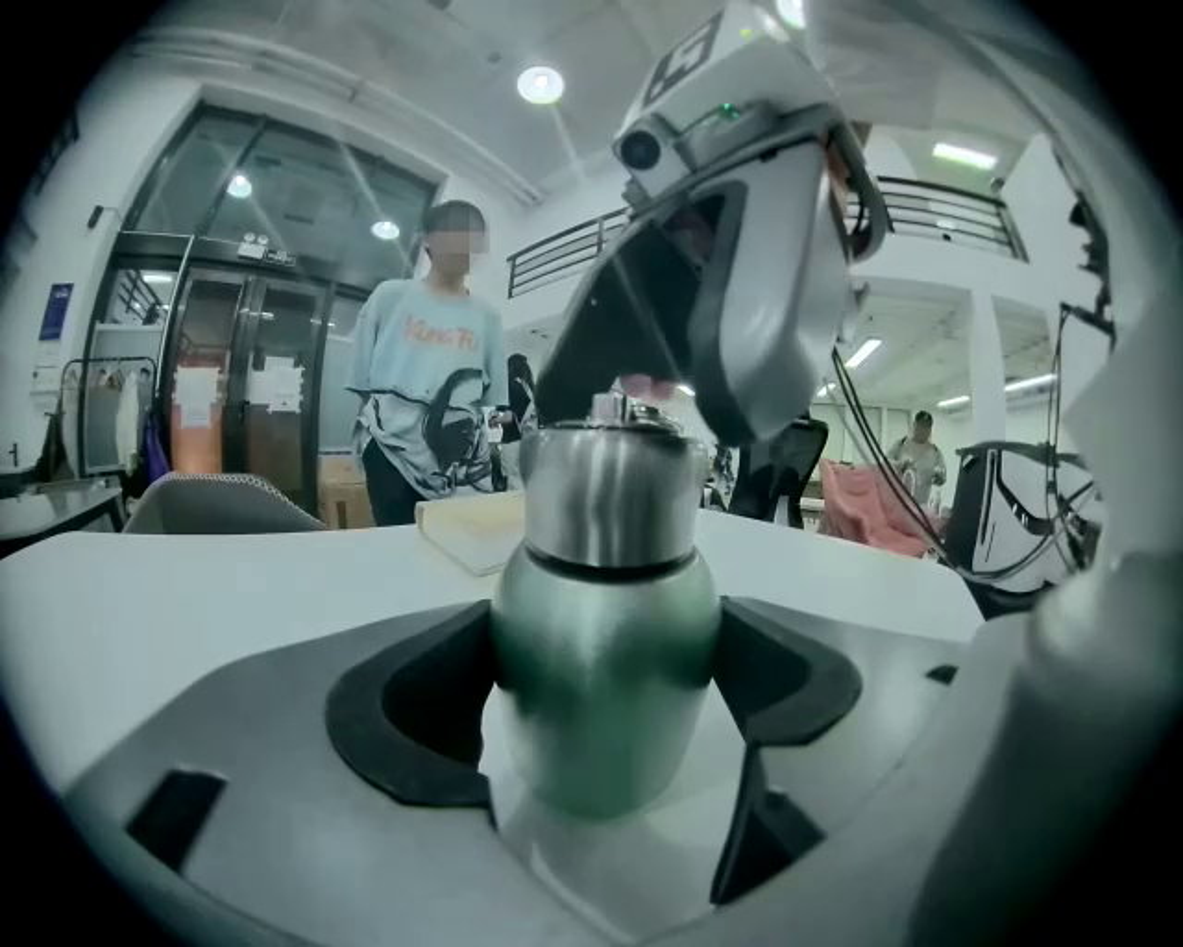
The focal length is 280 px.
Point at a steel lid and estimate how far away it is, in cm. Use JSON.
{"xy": [610, 491], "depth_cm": 6.6}
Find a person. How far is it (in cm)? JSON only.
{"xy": [426, 370], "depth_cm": 65.1}
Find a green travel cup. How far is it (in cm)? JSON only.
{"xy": [601, 666], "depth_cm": 6.5}
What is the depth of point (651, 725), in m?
0.066
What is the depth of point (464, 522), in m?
0.296
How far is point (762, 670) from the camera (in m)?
0.063
